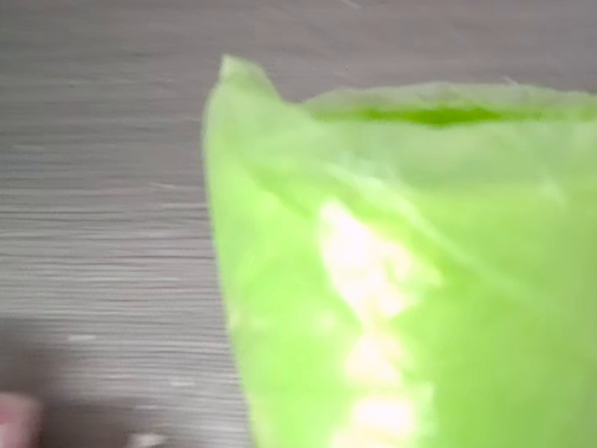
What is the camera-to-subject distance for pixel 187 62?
25.9 cm

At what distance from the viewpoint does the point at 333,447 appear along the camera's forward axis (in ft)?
0.21

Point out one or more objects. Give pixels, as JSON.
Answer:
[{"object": "green roll", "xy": [438, 291]}]

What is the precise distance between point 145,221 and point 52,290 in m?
0.05

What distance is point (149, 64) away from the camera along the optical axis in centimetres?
26.7

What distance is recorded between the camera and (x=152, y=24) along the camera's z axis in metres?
0.27

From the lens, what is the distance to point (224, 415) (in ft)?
0.82

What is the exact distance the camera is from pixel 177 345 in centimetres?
25.8

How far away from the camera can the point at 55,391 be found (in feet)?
0.93

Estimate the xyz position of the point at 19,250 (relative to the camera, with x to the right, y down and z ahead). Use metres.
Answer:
(-0.115, 0.008, 0.292)

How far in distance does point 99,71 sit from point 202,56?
0.163ft

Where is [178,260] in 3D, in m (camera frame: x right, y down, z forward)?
(-0.046, 0.012, 0.259)

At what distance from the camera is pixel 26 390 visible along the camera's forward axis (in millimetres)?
288

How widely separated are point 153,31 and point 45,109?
0.06 m

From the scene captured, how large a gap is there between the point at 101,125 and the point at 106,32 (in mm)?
39
